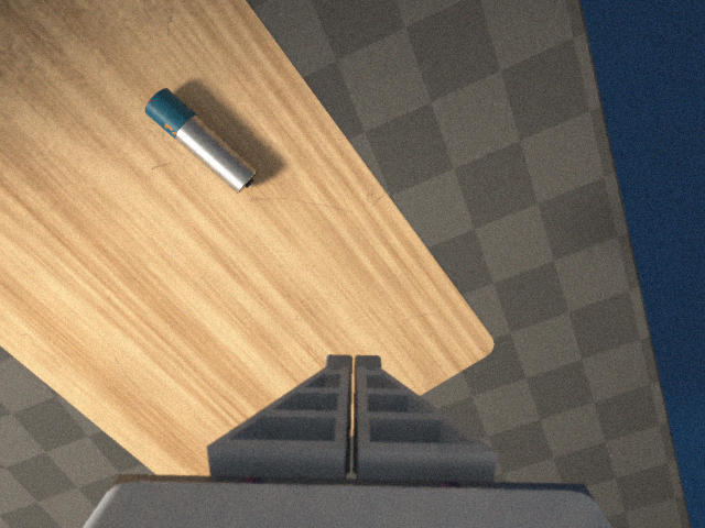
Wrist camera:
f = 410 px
Operator: Distance from camera: which is greater, the battery @ x=201, y=140 or pixel x=175, y=370?
Robot: pixel x=175, y=370
Operator: Which is farther away in this picture, pixel x=34, y=487 or pixel x=175, y=34?
Robot: pixel x=34, y=487
Operator: Does the gap between the lens and pixel x=434, y=92 exceed 80 millimeters?
Robot: Yes.
Operator: Can you see whether pixel x=629, y=36 or pixel x=212, y=364 is farther from the camera?
Robot: pixel x=629, y=36
Operator: What's the range from the camera to pixel x=0, y=103 in mm? Number only.
Robot: 182
